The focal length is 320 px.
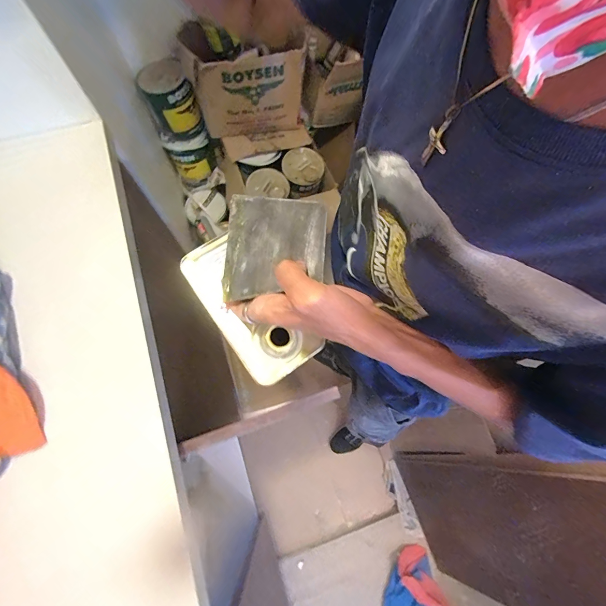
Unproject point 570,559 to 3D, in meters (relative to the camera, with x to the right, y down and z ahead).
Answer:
(0.601, 0.576, 0.724)

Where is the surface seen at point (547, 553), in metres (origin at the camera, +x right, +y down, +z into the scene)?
(0.592, 0.608, 0.781)

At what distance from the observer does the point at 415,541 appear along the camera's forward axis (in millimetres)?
1176

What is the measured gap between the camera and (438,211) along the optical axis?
0.693 ft

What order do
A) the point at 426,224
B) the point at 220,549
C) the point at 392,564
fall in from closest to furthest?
1. the point at 426,224
2. the point at 220,549
3. the point at 392,564

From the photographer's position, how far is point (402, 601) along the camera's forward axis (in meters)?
1.129

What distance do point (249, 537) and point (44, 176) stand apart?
1.198 metres

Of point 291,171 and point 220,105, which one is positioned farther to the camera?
point 291,171

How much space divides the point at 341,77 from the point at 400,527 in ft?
5.321

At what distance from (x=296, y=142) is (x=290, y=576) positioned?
1610 mm

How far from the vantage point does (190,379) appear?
1.324 metres

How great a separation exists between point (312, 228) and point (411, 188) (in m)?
0.088

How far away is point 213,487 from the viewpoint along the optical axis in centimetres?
113.5

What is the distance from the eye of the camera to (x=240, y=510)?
1125 millimetres

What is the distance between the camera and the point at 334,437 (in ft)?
4.283

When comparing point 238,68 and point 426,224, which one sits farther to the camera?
point 238,68

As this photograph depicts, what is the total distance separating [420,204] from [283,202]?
125 millimetres

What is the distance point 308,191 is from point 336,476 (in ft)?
3.681

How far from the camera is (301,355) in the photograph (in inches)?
13.23

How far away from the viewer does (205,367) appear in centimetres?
137.3

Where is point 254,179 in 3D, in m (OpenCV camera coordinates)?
(-0.181, -0.462, 1.206)

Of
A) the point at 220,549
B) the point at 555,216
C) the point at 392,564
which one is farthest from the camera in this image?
the point at 392,564

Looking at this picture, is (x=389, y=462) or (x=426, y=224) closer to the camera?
(x=426, y=224)
